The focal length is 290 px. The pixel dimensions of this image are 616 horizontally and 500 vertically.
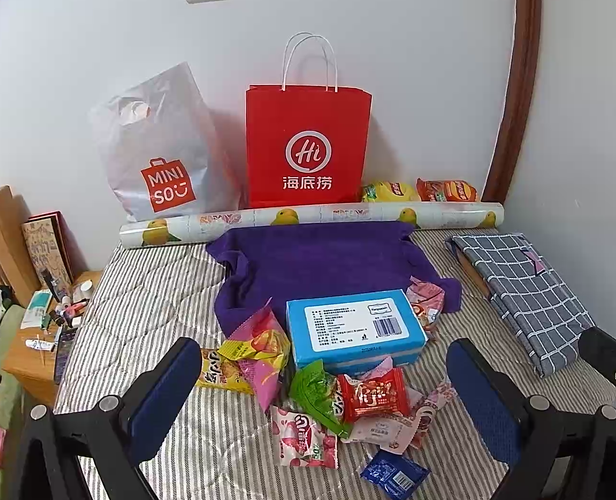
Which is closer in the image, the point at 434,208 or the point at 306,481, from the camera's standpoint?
the point at 306,481

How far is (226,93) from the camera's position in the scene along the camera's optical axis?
549mm

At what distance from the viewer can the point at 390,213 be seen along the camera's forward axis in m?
0.574

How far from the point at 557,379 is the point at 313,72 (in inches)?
29.21

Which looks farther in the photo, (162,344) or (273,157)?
(273,157)

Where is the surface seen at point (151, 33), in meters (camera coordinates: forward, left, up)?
(0.429, 0.340, 0.459)

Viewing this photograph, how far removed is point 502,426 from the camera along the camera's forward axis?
58 mm

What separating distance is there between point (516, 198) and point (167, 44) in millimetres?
990

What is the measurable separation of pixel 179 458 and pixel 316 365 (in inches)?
7.40

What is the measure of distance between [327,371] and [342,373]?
0.83 inches

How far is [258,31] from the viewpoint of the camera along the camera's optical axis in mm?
479

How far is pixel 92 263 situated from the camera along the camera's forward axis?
718 mm

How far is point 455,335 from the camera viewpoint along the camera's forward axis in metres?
0.388

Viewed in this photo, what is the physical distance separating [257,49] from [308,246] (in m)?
0.427

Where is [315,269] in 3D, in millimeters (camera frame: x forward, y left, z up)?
(495, -12, -32)

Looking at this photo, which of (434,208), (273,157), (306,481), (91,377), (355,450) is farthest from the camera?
(434,208)

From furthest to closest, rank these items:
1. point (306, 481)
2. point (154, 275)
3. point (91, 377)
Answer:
point (154, 275) → point (91, 377) → point (306, 481)

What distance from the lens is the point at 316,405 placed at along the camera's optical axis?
27.1cm

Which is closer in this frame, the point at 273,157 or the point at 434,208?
the point at 273,157

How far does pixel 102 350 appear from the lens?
0.331 metres

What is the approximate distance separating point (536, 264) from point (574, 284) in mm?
178

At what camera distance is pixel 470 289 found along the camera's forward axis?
473 mm

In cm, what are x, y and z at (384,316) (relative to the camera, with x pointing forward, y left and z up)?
(34.1, -9.3, -8.1)
